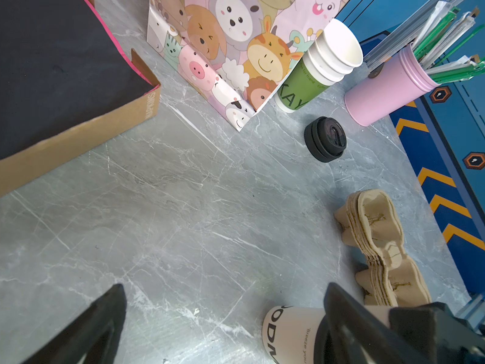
[request] Does reaching the cup seen at x=289, y=334 with the camera take a longer move than reaching the loose black lid seen at x=325, y=138?
Options: no | yes
[reply] no
[request] In the camera image, does the loose black lid seen at x=325, y=138 fail to be on the gripper's left?
Options: yes | no
[reply] yes
[request] Would a stick that only spans the distance from the camera to the cup seen at x=289, y=334 be long enough to touch the loose black lid seen at x=325, y=138 from the camera?
Options: no | yes
[reply] no
[request] From the camera's view, which way would the loose black lid seen at x=325, y=138 have to be slid to move it away from the gripper, left or right?
Options: left | right
[reply] right
